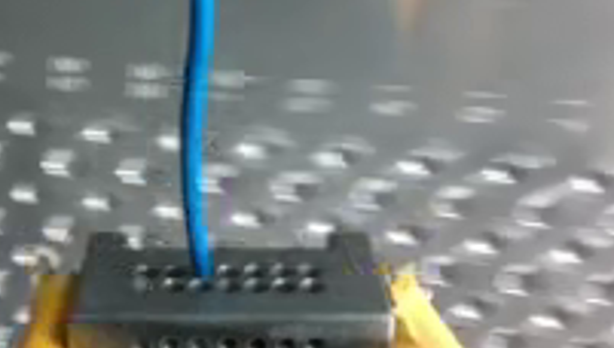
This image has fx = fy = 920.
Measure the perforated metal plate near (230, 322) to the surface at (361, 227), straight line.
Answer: 12.2 cm
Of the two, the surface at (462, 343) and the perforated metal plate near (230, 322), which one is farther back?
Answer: the surface at (462, 343)
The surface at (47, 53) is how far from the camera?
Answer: 22.0 cm
